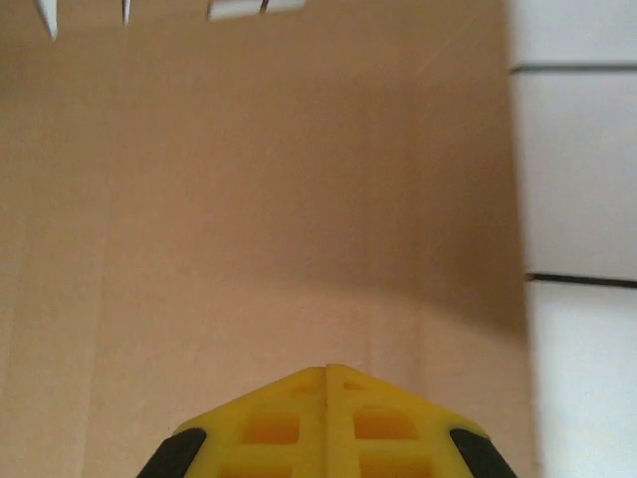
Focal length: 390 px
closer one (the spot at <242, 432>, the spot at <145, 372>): the spot at <242, 432>
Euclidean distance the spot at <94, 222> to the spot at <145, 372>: 8.6 centimetres
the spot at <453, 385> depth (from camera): 17.1 centimetres
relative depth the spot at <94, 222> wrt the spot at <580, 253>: 4.3 centimetres
